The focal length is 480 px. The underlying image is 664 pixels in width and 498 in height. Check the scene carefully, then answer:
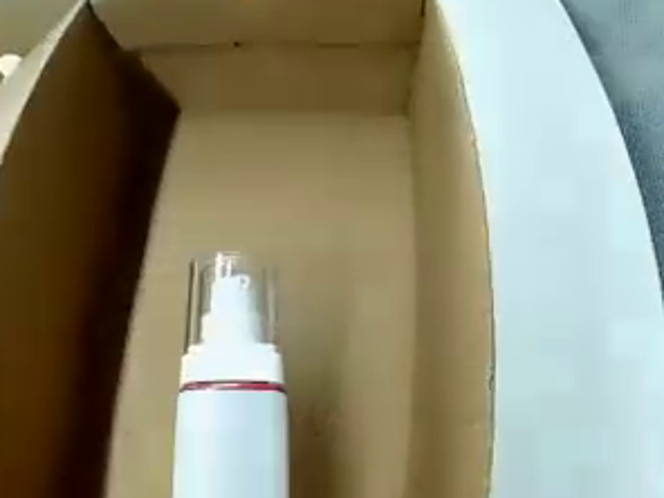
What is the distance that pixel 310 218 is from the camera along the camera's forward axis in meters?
0.225

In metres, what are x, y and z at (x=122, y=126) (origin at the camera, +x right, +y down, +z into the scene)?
(-0.099, -0.064, 0.213)

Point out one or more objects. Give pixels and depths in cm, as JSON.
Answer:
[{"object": "white spray bottle", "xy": [229, 469], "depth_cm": 9.4}, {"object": "open brown cardboard shoe box", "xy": [351, 245], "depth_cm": 22.0}]

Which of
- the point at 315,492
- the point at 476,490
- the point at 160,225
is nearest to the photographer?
the point at 476,490

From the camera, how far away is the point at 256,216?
22.5 centimetres

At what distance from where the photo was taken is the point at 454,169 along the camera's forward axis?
0.522ft

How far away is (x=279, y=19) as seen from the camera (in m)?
0.199

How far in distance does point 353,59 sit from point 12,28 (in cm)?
17.6

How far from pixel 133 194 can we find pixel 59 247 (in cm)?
6.6

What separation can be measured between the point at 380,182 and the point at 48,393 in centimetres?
18.0

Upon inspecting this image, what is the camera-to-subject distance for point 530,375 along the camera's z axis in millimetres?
202

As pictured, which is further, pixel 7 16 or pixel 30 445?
pixel 7 16

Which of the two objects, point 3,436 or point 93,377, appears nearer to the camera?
point 3,436

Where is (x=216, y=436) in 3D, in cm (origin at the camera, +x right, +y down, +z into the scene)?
(-2.5, 4.2, 9.8)

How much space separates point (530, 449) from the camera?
18.7 cm

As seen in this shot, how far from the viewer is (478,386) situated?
115mm

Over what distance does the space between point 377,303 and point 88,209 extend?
0.438ft

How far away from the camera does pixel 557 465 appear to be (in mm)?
184
